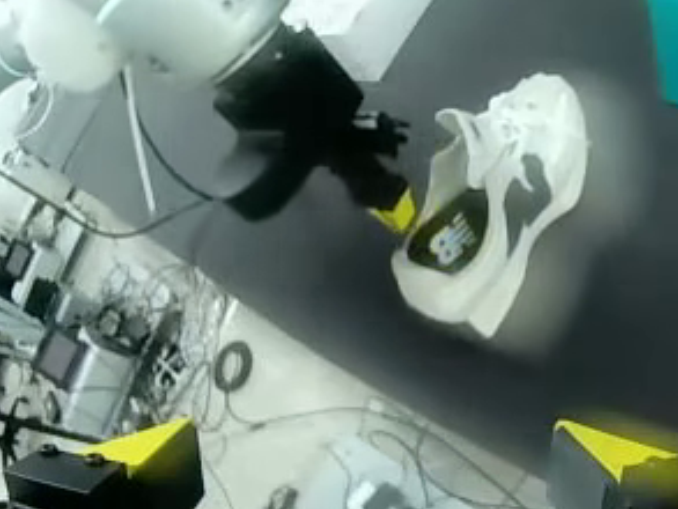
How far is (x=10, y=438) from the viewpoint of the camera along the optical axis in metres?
2.721

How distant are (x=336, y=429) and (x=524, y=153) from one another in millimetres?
1162

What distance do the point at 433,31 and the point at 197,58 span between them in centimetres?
53.0

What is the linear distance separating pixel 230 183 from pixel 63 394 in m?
2.055

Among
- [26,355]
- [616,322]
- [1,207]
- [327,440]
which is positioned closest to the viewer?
[616,322]

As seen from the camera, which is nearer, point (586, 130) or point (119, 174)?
point (586, 130)

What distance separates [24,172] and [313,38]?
4.257m

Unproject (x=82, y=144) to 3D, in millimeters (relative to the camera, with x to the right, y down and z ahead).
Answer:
(-949, -397, 1589)

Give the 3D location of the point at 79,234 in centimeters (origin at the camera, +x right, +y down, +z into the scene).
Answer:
(-190.3, -14.1, 322.6)

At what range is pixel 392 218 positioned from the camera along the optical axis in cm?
38.6

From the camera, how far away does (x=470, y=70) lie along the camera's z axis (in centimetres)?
59.6

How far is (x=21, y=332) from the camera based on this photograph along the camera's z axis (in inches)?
75.74

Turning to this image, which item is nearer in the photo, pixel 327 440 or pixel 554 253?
pixel 554 253

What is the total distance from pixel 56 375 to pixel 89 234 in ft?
5.263

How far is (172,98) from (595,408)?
46.17 inches

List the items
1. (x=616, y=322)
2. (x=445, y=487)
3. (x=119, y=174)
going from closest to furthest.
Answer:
(x=616, y=322) → (x=445, y=487) → (x=119, y=174)

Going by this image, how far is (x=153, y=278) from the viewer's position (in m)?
2.279

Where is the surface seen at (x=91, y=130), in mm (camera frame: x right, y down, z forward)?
(-906, -443, 1577)

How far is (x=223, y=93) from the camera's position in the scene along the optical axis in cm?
29.3

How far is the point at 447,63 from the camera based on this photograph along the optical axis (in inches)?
24.68

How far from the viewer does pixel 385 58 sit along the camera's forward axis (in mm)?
687

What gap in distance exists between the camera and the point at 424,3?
703mm

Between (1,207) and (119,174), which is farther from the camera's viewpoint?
(1,207)
